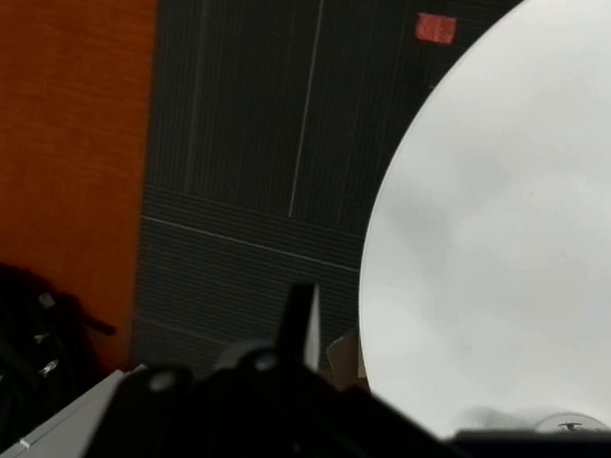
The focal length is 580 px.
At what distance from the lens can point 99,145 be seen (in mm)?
1372

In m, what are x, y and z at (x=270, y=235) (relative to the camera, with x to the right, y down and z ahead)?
(-0.075, 0.015, 1.286)

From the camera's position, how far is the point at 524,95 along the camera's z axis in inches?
16.48

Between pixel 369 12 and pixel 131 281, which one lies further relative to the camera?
pixel 131 281

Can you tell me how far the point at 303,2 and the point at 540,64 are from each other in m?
0.842

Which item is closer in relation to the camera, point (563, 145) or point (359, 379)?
point (563, 145)

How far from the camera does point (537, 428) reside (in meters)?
0.466

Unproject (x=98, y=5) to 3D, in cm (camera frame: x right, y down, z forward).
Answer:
(-44.1, -47.9, 130.0)

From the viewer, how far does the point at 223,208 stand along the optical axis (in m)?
1.309

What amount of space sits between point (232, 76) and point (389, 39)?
338 mm

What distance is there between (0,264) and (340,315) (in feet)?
2.910

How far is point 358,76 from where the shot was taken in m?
1.158

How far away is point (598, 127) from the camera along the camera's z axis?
40.8 centimetres

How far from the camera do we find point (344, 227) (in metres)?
1.228

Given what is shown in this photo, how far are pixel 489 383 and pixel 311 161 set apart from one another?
80.5cm

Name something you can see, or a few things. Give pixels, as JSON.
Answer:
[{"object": "cup", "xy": [568, 422]}]

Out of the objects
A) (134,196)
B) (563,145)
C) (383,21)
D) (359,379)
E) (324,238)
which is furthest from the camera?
(134,196)

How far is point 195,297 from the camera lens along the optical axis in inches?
54.44
